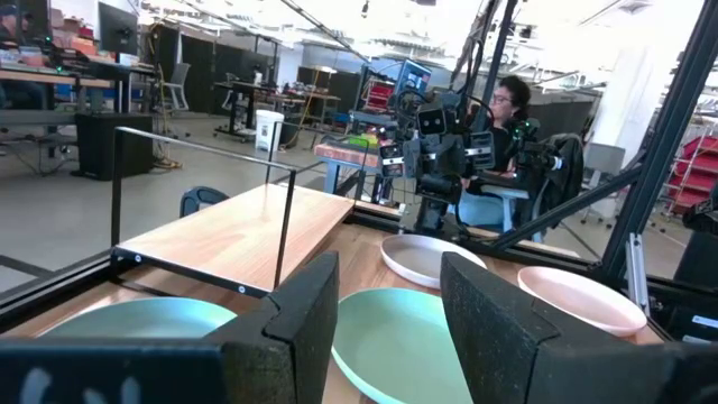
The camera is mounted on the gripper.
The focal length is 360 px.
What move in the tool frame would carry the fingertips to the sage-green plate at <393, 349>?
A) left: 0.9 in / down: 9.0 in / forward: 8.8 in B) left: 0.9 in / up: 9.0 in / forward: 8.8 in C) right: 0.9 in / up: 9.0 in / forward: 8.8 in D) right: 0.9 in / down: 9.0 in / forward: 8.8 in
D)
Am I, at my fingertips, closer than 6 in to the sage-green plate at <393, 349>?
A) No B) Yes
A)
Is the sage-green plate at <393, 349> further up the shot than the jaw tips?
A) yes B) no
B)
